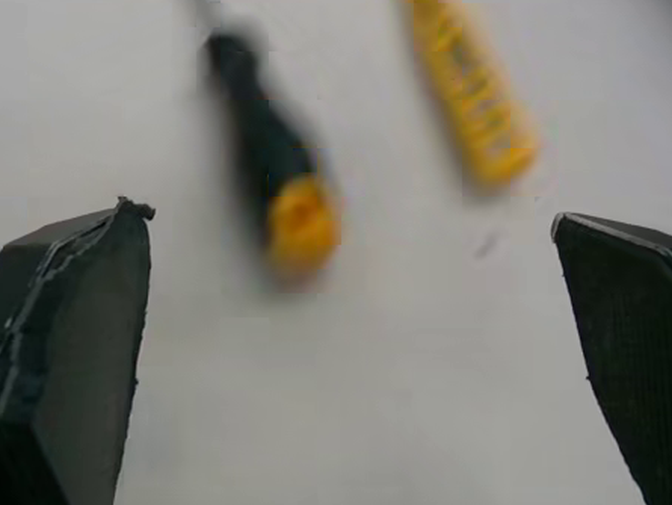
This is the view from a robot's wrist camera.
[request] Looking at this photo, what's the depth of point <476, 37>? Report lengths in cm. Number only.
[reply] 23.9
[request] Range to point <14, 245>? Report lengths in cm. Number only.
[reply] 7.0
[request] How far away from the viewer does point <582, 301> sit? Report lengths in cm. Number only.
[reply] 9.4
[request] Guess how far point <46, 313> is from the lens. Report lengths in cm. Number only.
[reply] 6.1
